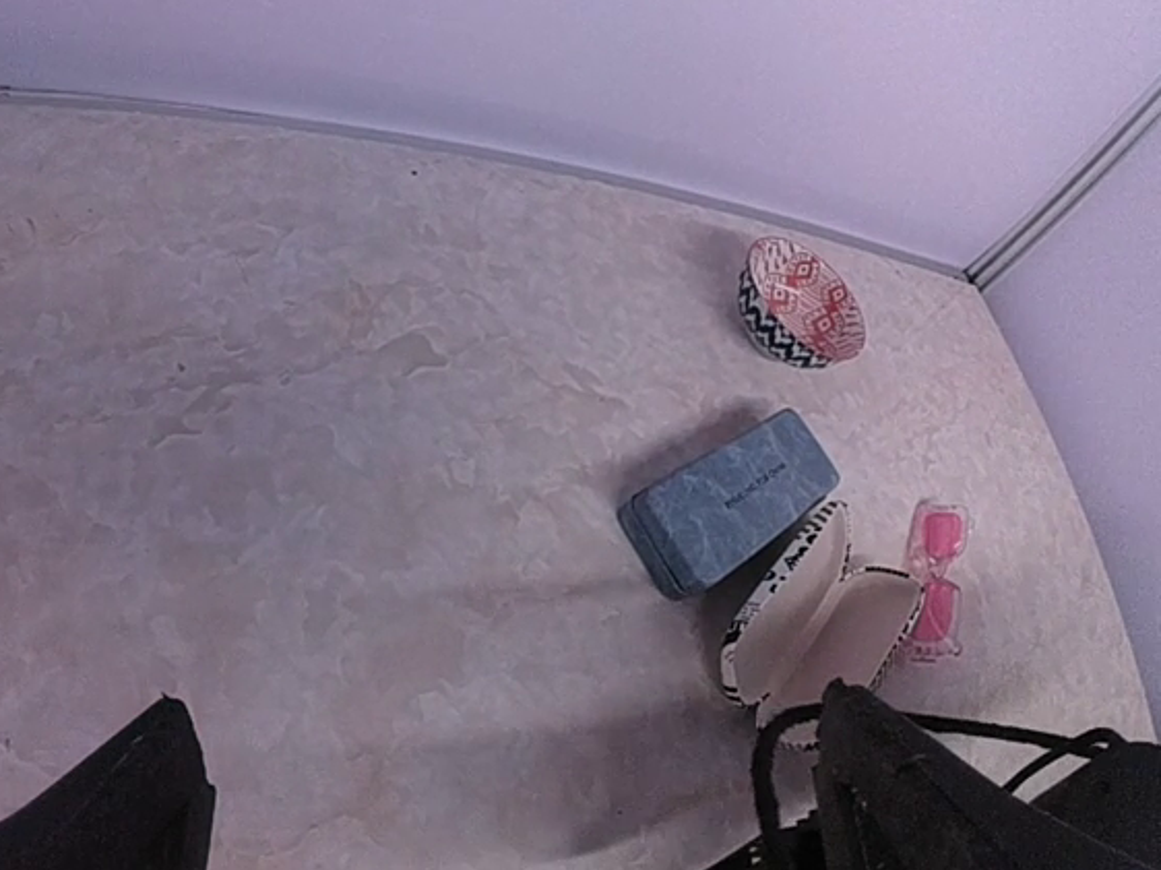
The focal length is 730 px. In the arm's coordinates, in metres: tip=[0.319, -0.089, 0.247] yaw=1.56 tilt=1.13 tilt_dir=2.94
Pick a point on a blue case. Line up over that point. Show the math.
Blue case: at (699, 523)
Where the gripper would land: (307, 805)
Offset right in the picture ≈ 0.197 m
Offset up in the picture ≈ 0.153 m
Picture right, in the arm's axes = (cos(yaw), sin(yaw)) = (cos(1.56), sin(1.56)) = (0.011, 1.000)
Picture up, in the arm's axes = (-sin(yaw), cos(yaw)) = (-1.000, 0.011)
Move = offset right · picture right + offset up · picture up = 0.197 · (0.011, 1.000) + 0.153 · (-1.000, 0.011) = (-0.151, 0.199) m
Target = tip + move = (0.319, -0.089) + (-0.151, 0.199) = (0.168, 0.110) m
Length of the move = √((-0.151)² + 0.199²) = 0.250 m
Lined up before the move (within 0.02 m)? 0.250 ≥ 0.02, so no
